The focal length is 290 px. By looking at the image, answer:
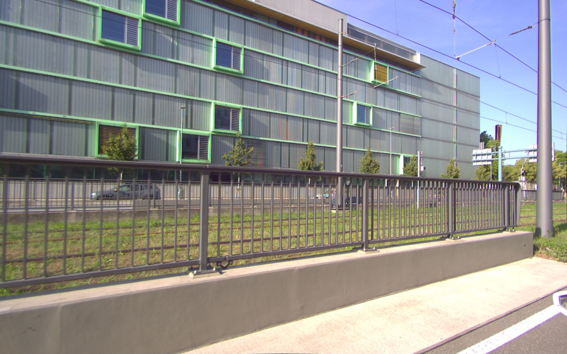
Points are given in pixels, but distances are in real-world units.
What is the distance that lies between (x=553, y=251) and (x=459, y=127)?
65469mm

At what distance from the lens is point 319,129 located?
42.6 metres

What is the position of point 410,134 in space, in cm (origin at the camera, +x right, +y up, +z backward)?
(2309, 787, -5361)

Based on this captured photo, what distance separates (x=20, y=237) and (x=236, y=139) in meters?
24.0

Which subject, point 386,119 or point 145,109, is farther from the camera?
point 386,119

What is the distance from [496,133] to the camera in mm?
75354

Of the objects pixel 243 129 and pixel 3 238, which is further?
pixel 243 129

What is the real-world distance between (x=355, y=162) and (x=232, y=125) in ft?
69.8

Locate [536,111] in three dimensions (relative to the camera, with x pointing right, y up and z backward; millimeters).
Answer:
(6910, 1789, -8017)

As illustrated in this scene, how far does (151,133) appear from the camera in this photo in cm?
3091

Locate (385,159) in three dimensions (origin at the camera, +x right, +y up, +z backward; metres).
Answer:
(17.15, 3.24, -49.93)

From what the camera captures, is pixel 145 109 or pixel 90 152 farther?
pixel 145 109

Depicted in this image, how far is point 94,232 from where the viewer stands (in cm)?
728

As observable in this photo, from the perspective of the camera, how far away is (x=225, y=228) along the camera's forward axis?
8.20m

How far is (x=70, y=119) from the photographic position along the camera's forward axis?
89.5ft

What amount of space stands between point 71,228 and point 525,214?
58.5 feet

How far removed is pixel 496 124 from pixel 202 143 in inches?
3054

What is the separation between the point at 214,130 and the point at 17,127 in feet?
57.4

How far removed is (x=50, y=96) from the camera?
26.6 meters

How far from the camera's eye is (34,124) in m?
25.9

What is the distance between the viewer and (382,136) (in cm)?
4954

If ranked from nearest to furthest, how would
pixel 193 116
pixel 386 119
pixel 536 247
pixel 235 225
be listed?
pixel 536 247
pixel 235 225
pixel 193 116
pixel 386 119

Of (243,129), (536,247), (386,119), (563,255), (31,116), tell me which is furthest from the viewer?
(386,119)
